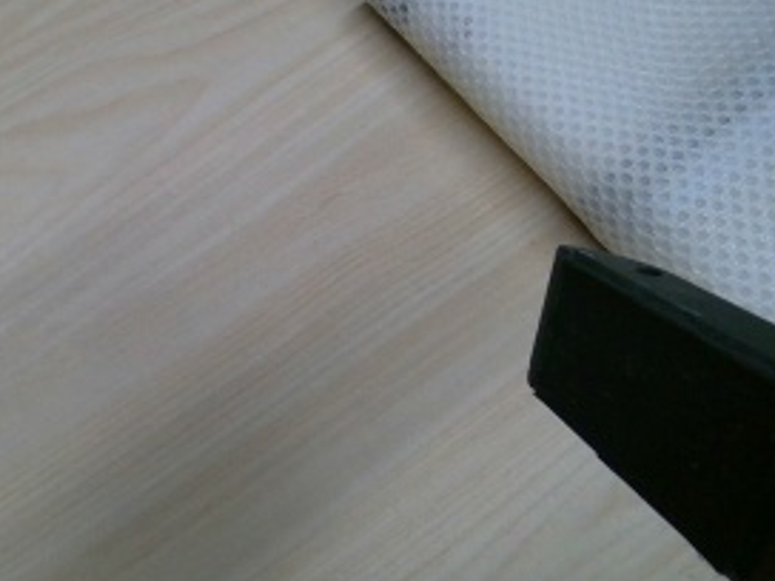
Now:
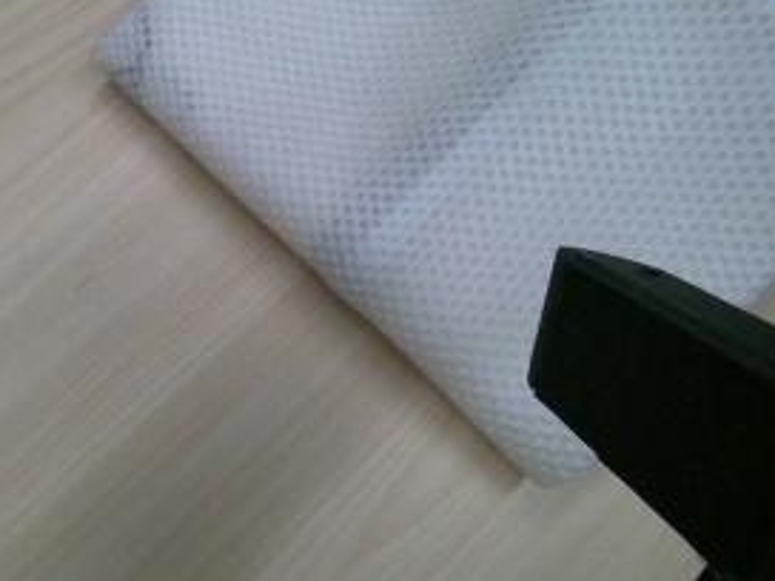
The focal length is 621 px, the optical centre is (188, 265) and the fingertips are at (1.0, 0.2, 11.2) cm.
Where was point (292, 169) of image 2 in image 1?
[572, 107]
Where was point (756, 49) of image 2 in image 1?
out of view
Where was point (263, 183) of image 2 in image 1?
[533, 118]
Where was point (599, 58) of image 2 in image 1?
out of view
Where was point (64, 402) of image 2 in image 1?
[304, 313]
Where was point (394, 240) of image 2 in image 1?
[682, 198]
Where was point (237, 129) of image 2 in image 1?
[516, 61]
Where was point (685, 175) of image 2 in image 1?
out of view
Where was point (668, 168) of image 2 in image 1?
out of view
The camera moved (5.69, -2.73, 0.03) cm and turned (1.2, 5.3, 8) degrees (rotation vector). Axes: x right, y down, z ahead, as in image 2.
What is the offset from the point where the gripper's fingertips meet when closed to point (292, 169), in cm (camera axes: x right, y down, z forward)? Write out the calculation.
Match in image 1: (572, 107)
Lens distortion: small
Without the rotation = (572, 107) rotated by (-1.2, -5.3, -8) degrees = (472, 83)
Parallax in x = 472 - 292 = 180 px
Pixels from centre = 472 - 188 = 284 px
Depth = (focal length · move right - pixels from centre · move ahead) / parallax = (621 · 5.69 - 284 · 0.03) / 180 = (3533.49 - 8.52) / 180 = 3524.97 / 180 = 19.6 cm
Right of the camera = (x - centre x) · depth / focal length = (292 - 188) · 19.6 / 621 = 3.3 cm
Down from the camera = (y - centre y) · depth / focal length = (169 - 265) · 19.6 / 621 = -3.0 cm
Offset = (right, down, depth) - fingertips = (3.3, -3.0, 19.6) - (1.0, 0.2, 11.2) = (2.3, -3.2, 8.4) cm
Between the fingers? no
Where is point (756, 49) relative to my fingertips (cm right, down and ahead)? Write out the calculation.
Match in image 1: out of view, so can't triangulate
Estimated depth ≈ 17.2 cm
Right of the camera ≈ 15.9 cm
Down from the camera ≈ -6.0 cm
Offset = (right, down, depth) - fingertips = (15.9, -6.0, 17.2) - (1.0, 0.2, 11.2) = (14.9, -6.2, 6.0) cm
Between the fingers? no
